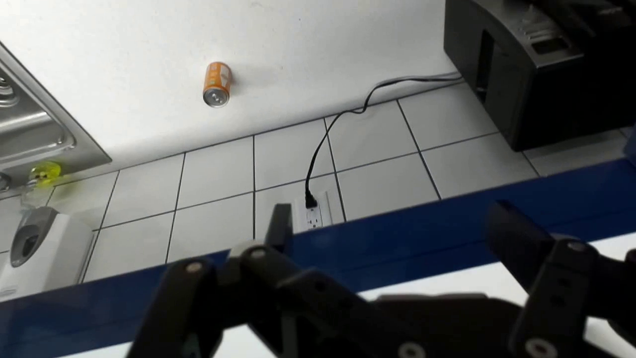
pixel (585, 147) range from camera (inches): 29.9
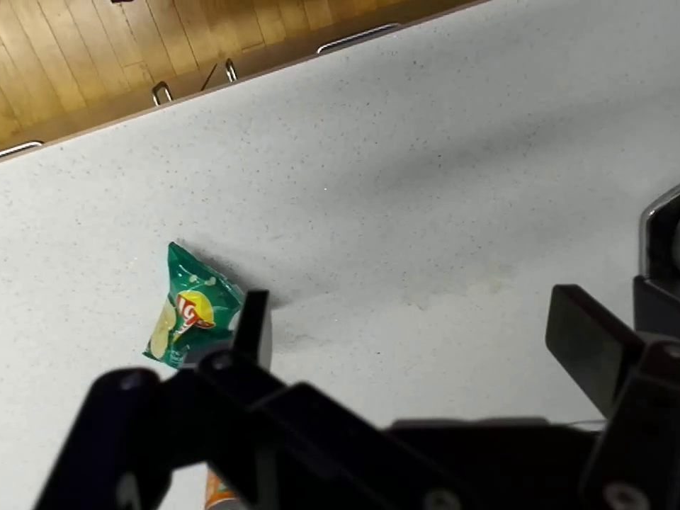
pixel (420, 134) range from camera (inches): 20.6
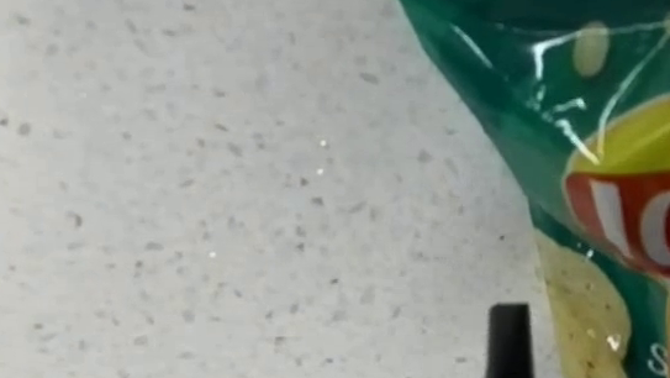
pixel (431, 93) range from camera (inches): 8.0
